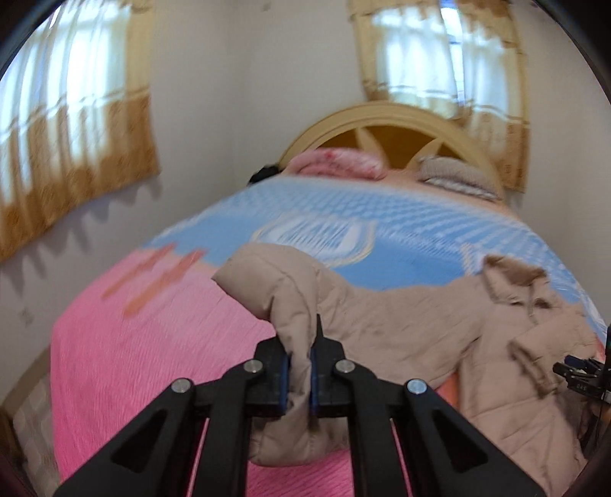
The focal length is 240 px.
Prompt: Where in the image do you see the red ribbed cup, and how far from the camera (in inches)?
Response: red ribbed cup not found

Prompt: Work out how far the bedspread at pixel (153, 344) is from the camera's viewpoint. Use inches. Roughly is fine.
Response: 12in

